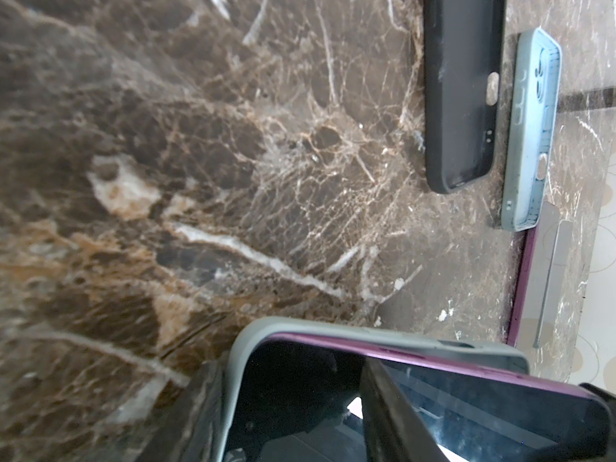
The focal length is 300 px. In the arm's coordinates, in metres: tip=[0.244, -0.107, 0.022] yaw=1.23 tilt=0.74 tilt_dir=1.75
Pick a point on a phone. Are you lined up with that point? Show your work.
Phone: pixel (295, 436)
Going straight down, the gripper lands at: (272, 369)
Gap right in the picture ~ 0.007 m
Gap up in the picture ~ -0.025 m
Picture right, in the arm's axes = (cos(yaw), sin(yaw)) = (cos(1.23), sin(1.23)) = (0.334, 0.942)
Picture up, in the arm's axes = (-sin(yaw), cos(yaw)) = (-0.942, 0.334)
Move = gap right * picture right + gap up * picture up = 0.007 * (0.334, 0.942) + (-0.025) * (-0.942, 0.334) = (0.026, -0.002) m
New position = tip + move = (0.244, -0.107) + (0.026, -0.002) = (0.270, -0.109) m
Distance to move = sqrt(0.026**2 + (-0.002)**2) = 0.026 m
Lined up (within 0.02 m)? 0.026 >= 0.02, so no
